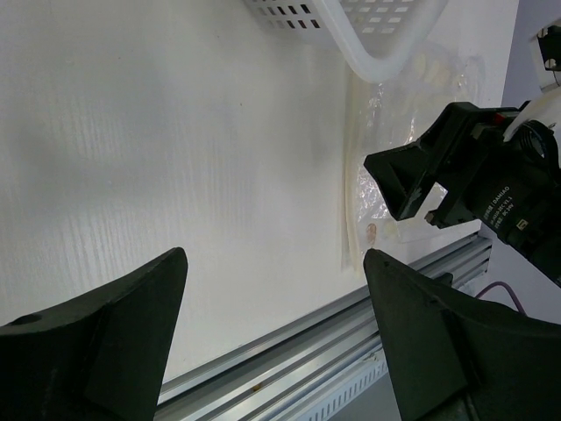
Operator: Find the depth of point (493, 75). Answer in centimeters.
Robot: Approximately 57.1 centimeters.
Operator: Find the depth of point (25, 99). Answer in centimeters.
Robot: Approximately 17.8 centimeters.
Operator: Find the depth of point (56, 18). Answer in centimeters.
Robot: Approximately 18.0 centimeters.
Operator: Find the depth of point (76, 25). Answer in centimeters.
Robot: Approximately 18.6 centimeters.
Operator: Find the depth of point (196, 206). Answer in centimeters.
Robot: Approximately 25.8 centimeters.
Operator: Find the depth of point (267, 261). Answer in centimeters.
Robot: Approximately 31.8 centimeters.
